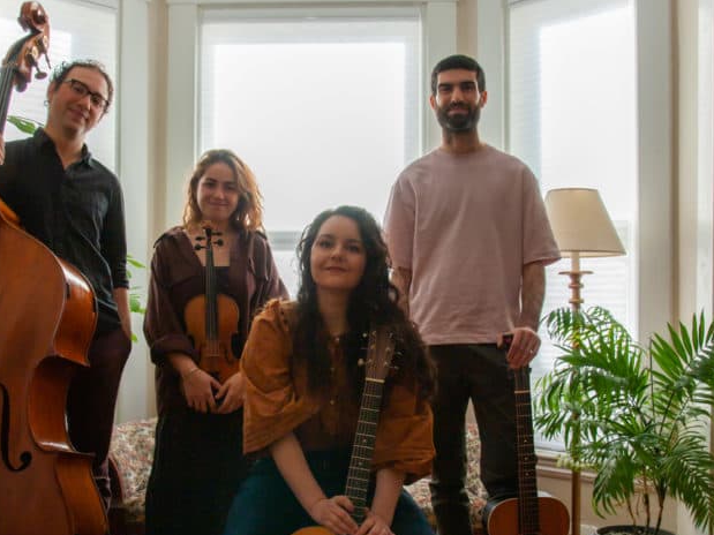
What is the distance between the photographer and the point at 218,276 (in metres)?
2.30

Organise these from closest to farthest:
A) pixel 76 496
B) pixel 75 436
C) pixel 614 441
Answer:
1. pixel 76 496
2. pixel 75 436
3. pixel 614 441

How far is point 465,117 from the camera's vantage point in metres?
2.43

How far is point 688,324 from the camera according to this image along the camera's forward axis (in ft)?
9.82

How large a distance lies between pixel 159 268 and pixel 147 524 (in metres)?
0.72

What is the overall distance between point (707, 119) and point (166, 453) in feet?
6.32

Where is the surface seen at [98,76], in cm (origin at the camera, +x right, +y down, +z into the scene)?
(-69, -51, 222)

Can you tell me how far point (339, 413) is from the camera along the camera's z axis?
76.4 inches

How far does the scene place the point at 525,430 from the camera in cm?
215

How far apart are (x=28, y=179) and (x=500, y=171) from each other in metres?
1.30

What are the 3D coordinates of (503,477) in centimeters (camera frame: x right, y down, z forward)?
(40, 57, 227)

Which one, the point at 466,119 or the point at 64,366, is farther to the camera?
the point at 466,119

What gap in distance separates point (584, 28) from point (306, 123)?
124cm

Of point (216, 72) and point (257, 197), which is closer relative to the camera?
point (257, 197)

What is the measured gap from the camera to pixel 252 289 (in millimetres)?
2344

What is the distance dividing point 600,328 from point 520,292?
2.55 ft

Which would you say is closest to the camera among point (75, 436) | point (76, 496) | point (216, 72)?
point (76, 496)

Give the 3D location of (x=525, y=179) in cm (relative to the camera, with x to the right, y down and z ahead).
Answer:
(48, -25, 245)

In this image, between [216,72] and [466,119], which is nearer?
[466,119]

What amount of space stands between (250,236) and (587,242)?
1.20m

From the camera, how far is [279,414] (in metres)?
1.85

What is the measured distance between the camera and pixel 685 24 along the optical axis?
10.2 ft

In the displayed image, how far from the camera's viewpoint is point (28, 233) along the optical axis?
1.90 m
